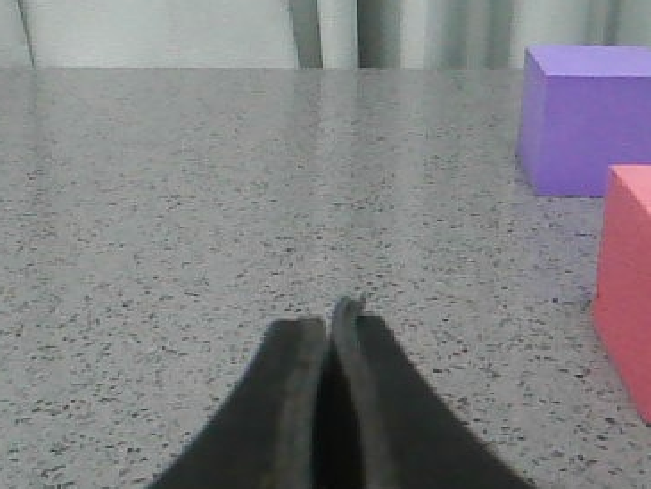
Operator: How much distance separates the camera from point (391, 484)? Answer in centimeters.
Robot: 7.7 centimeters
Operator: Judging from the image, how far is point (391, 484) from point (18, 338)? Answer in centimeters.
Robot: 25.2 centimeters
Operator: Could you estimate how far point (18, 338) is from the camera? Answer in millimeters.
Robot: 303 millimeters
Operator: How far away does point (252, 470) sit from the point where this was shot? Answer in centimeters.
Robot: 7.9 centimeters
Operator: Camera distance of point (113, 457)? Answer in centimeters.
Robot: 24.8 centimeters
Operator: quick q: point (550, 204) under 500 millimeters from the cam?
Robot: yes
